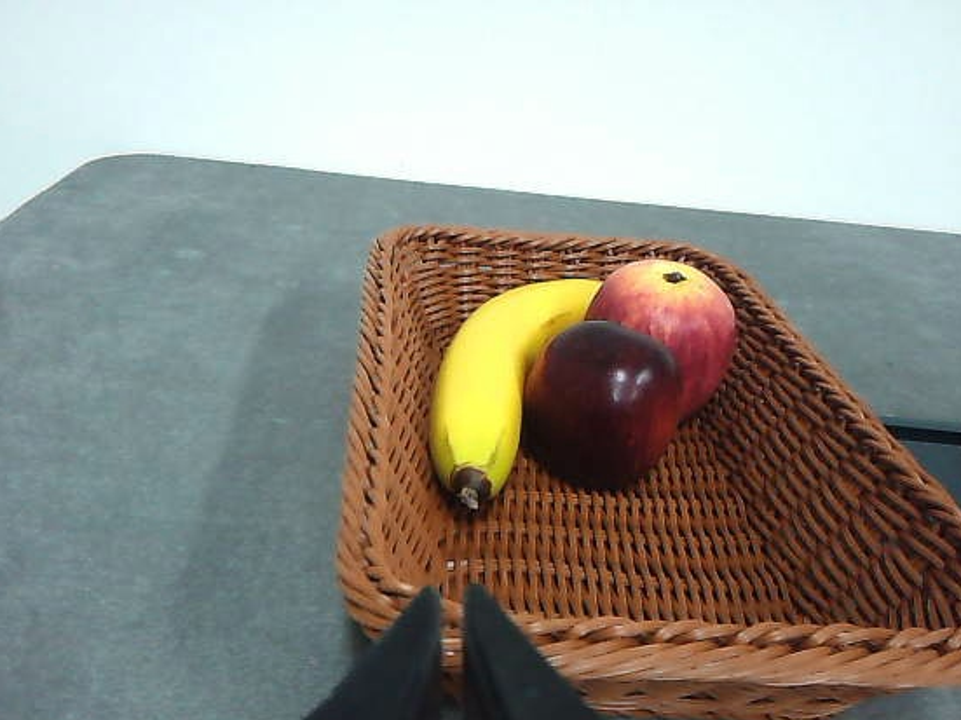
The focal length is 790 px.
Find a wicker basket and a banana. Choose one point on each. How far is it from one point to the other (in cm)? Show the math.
Wicker basket: pixel (785, 574), depth ≈ 29.4 cm
Banana: pixel (492, 353), depth ≈ 33.5 cm
Difference in the image plane ≈ 13.6 cm
Depth difference = 33.5 - 29.4 = 4.1 cm
Distance = sqrt(difference in the image plane^2 + depth difference^2) = sqrt(13.6^2 + 4.1^2) = 14.2 cm
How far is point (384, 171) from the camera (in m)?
0.71
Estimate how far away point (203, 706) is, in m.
0.24
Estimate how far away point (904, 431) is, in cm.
41.0
